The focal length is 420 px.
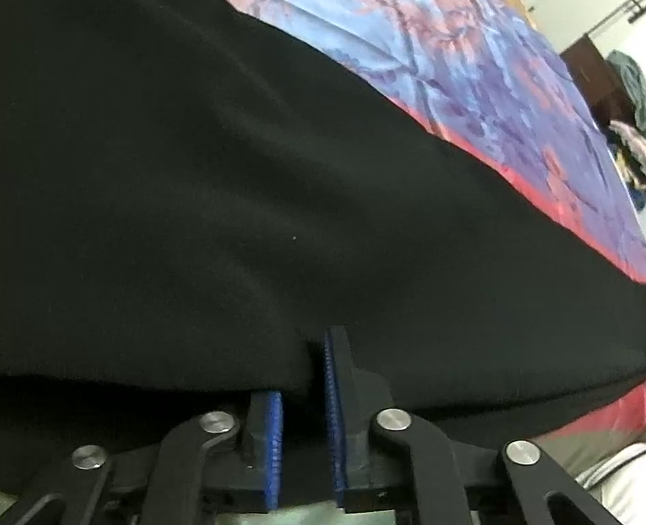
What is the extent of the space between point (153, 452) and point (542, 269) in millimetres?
278

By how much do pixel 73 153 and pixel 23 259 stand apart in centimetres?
4.0

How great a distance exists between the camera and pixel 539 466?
6.6cm

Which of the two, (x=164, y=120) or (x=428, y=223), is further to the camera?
(x=428, y=223)

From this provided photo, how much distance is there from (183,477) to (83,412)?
5.8cm

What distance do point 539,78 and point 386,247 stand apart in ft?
1.963

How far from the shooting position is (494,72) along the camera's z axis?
458 millimetres

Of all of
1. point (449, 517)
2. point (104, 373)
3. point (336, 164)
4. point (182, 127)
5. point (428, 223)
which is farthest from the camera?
point (428, 223)

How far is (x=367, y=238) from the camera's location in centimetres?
17.3

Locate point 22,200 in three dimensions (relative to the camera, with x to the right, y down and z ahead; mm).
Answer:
(-87, -16, 98)

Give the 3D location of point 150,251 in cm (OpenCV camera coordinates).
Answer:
(-4.9, -0.2, 11.2)

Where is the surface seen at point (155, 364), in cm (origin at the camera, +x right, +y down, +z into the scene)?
(-4.1, 2.6, 9.5)

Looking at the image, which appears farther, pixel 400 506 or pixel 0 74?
pixel 0 74

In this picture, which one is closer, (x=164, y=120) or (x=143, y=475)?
(x=143, y=475)

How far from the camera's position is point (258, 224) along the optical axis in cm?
14.0

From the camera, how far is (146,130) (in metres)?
0.133

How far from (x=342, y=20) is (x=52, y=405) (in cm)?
33.9

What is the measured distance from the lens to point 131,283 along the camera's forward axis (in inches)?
4.14

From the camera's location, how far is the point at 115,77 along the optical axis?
0.433ft

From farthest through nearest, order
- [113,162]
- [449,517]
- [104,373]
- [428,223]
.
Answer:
[428,223] → [113,162] → [104,373] → [449,517]

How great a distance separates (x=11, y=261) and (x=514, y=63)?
0.648m

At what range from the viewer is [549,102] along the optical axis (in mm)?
551

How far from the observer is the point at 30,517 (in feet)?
0.155
